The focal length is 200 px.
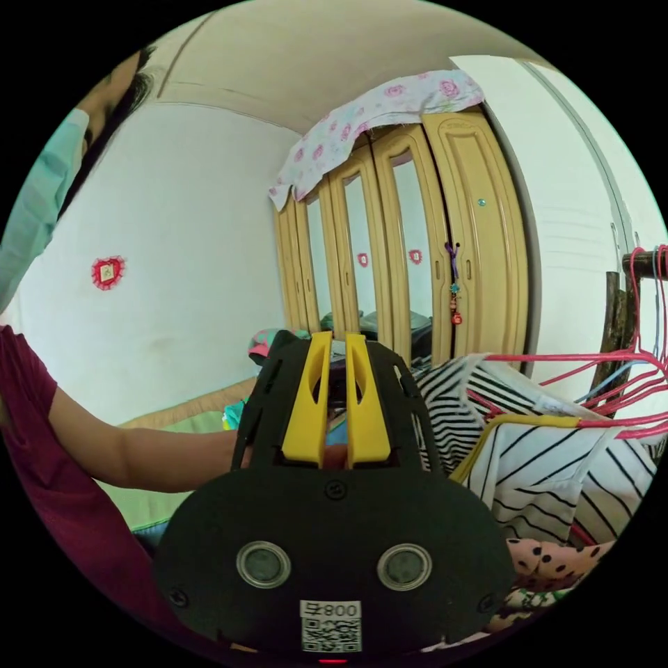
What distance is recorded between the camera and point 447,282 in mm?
1143

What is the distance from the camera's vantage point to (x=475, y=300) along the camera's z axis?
103.5cm

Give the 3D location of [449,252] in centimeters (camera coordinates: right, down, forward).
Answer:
(72.7, -56.1, 106.1)

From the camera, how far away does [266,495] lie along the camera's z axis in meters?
0.042

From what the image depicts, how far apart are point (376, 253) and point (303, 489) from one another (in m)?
1.641

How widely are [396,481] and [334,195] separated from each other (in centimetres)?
191.0

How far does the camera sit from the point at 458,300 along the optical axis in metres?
1.121

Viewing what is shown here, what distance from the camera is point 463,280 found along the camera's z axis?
41.45 inches

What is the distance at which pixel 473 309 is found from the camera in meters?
1.064

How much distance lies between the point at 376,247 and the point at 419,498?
164.9 centimetres

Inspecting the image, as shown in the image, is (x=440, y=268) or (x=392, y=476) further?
(x=440, y=268)

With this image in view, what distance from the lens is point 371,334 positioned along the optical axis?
178.4 cm

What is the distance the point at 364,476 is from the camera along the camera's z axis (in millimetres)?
48

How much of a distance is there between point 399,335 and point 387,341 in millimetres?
112

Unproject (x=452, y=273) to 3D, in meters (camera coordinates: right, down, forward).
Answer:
(0.756, -0.427, 1.096)

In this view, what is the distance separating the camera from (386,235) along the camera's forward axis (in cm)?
139.2

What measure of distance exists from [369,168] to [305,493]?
1847 millimetres

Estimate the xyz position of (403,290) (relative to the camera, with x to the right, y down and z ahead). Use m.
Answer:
(0.535, -0.387, 1.460)

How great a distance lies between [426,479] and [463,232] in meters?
1.350
